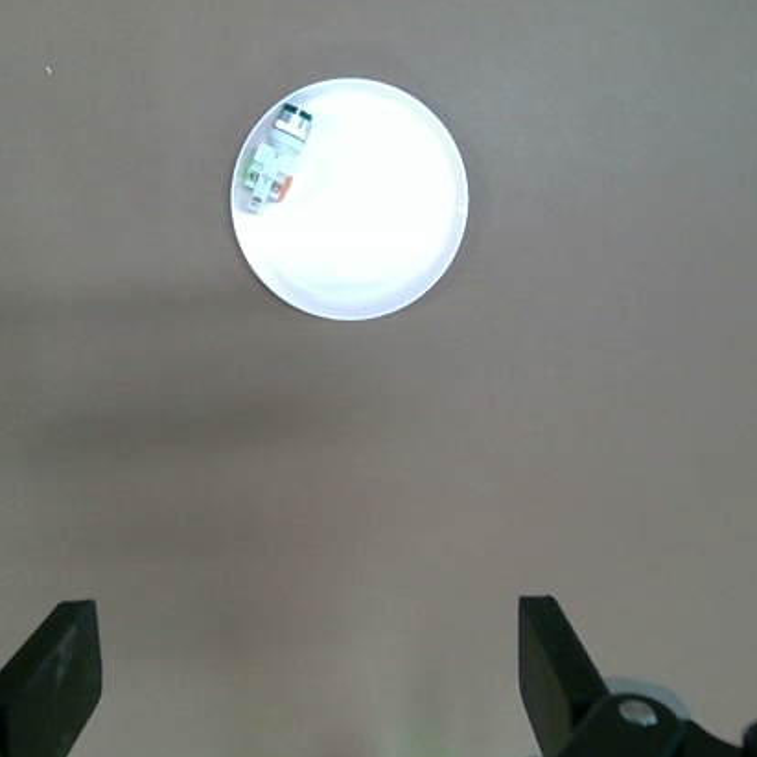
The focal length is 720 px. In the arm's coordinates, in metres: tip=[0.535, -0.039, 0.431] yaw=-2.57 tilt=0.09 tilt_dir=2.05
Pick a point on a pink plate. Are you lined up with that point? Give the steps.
Pink plate: pixel (389, 247)
Going straight down, the gripper lands at: (341, 321)
Gap right in the image ≈ 0.039 m
Gap up in the image ≈ 0.057 m
Image right, in the arm's axes = (cos(yaw), sin(yaw)) = (cos(-2.57), sin(-2.57)) = (-0.841, -0.541)
Image up, in the arm's axes = (-sin(yaw), cos(yaw)) = (0.541, -0.841)
Move = gap right × image right + gap up × image up = 0.039 × (-0.841, -0.541) + 0.057 × (0.541, -0.841) = (-0.002, -0.069) m
New position = tip + move = (0.535, -0.039) + (-0.002, -0.069) = (0.533, -0.108) m
Distance to move = √((-0.002)² + (-0.069)²) = 0.069 m
Lined up (within 0.02 m)? 0.069 ≥ 0.02, so no
